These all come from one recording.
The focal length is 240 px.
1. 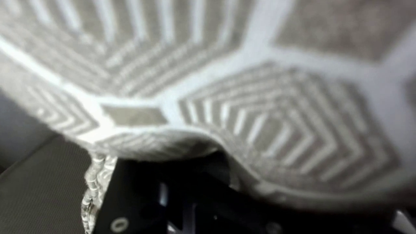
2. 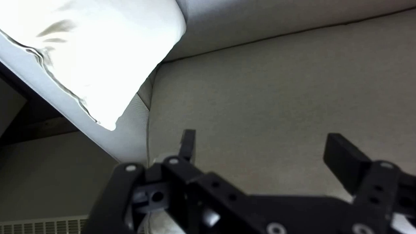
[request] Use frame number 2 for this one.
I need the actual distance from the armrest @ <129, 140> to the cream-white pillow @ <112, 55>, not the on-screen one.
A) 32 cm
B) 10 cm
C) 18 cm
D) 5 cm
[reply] A)
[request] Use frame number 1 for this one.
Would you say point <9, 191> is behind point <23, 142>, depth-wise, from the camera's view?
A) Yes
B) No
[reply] B)
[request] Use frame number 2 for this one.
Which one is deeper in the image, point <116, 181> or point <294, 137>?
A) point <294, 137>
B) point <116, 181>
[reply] A)
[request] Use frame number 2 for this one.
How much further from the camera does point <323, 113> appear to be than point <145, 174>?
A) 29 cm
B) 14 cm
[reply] A)
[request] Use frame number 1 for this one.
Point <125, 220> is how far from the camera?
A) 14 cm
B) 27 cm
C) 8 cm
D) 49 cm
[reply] C)
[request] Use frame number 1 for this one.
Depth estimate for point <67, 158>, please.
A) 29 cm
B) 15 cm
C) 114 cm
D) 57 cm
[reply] A)
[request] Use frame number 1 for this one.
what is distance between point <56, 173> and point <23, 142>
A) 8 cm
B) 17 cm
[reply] B)
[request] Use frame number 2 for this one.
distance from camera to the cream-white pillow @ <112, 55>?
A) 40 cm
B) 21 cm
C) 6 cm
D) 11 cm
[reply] A)
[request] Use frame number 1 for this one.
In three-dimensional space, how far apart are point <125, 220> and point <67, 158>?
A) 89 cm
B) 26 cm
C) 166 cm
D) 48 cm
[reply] B)
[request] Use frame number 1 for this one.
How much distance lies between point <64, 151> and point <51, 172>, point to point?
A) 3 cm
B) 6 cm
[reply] A)
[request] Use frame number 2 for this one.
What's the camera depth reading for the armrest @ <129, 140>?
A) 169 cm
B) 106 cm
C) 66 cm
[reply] C)
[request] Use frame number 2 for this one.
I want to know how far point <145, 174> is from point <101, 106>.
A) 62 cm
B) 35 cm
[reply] B)
